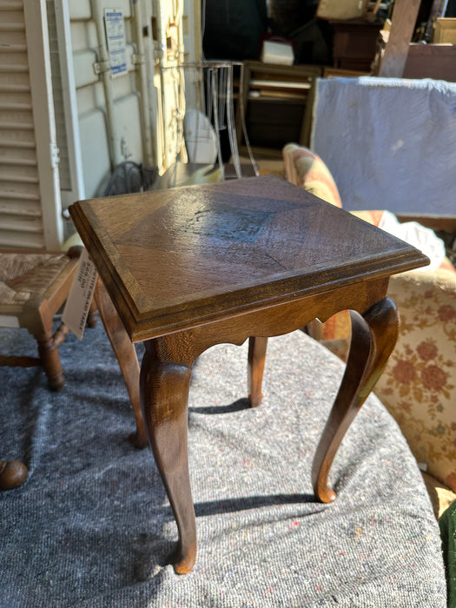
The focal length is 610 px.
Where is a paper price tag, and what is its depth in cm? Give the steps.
Location: (80, 295)
Edges: (73, 333), (86, 249)
Size in pixels = sqrt((86 - 73)**2 + (333 - 249)**2) = 85 px
Real size ~ 11.7 cm
Distance from the camera = focal length * real size / size in pixels = 610 * 11.7 / 85 = 84.0 cm
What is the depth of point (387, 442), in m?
1.07
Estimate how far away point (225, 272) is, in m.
0.68
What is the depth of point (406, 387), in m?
1.23
